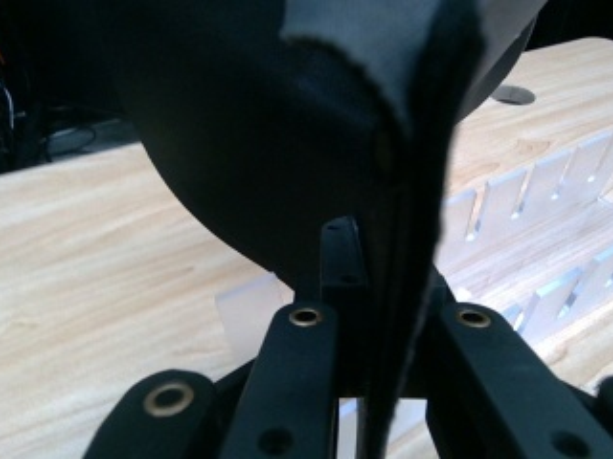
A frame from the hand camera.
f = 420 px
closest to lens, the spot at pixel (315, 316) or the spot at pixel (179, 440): spot at pixel (179, 440)
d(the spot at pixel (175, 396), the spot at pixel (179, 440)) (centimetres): 1
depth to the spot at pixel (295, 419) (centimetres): 5
